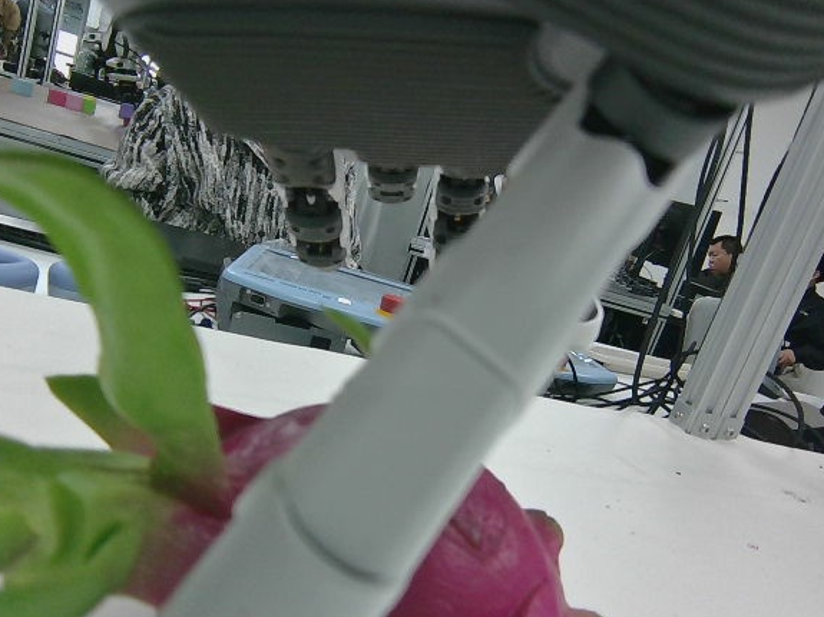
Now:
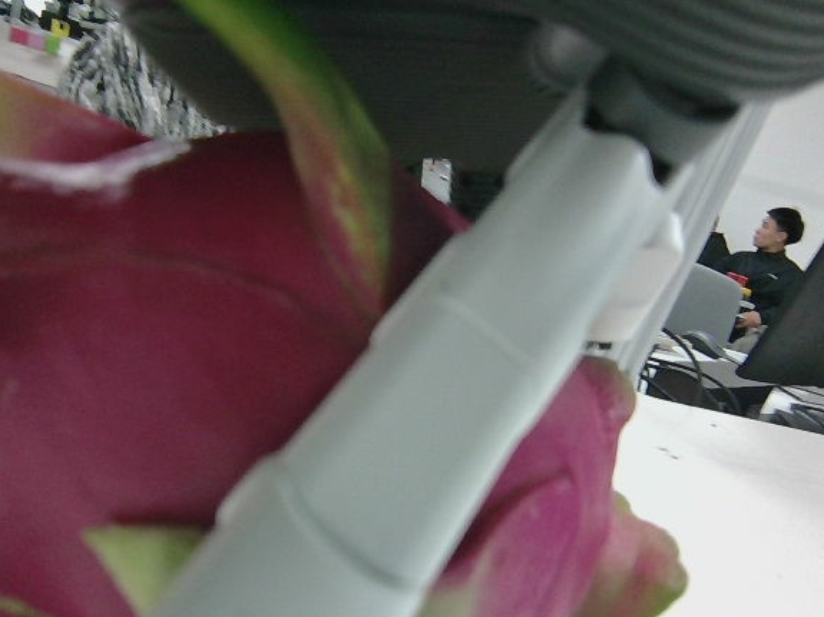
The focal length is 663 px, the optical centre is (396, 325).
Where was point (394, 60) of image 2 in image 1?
moved
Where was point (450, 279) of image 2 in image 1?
moved
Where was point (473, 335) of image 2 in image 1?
moved
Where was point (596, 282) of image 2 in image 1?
moved
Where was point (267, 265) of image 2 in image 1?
out of view
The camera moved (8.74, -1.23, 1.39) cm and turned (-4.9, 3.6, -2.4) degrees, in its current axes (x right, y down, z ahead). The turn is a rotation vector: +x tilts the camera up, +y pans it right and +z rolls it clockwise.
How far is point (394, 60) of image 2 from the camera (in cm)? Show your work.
Same point in image 1: it moved, so can't triangulate
Estimated depth ~ 8.5 cm
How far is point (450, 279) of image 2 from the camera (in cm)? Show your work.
Same point in image 1: it moved, so can't triangulate
Estimated depth ~ 6.8 cm
